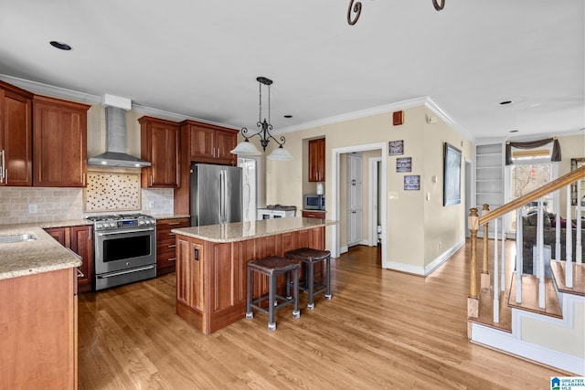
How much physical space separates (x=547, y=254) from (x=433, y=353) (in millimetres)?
2320

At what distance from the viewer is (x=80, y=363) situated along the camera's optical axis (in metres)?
2.05

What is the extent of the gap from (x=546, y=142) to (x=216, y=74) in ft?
24.9

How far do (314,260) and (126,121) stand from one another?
11.9ft

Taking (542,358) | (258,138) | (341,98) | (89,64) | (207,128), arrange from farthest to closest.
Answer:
(258,138) → (207,128) → (341,98) → (89,64) → (542,358)

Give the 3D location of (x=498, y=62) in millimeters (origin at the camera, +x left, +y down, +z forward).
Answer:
(-2193, -1410, 2949)

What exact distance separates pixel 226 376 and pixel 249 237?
1039 mm

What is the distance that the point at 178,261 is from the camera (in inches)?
110

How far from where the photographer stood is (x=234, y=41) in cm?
254

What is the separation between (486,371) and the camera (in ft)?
6.44

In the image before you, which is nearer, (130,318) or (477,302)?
(477,302)

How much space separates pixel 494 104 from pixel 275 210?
4.19 m

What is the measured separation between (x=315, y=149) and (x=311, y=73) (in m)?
2.52

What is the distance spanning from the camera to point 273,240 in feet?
10.3

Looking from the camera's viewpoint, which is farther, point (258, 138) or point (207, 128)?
point (258, 138)

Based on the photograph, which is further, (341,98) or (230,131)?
(230,131)

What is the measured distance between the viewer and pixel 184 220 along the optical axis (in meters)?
4.48

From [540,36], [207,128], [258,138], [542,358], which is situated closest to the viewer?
[542,358]

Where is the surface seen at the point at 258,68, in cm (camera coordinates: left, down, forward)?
(38, -141, 308)

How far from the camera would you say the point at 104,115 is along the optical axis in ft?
13.5

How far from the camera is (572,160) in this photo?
20.5ft

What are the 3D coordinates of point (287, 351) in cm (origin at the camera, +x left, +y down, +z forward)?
(4, 125, 222)

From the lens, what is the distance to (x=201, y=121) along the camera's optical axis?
17.4ft
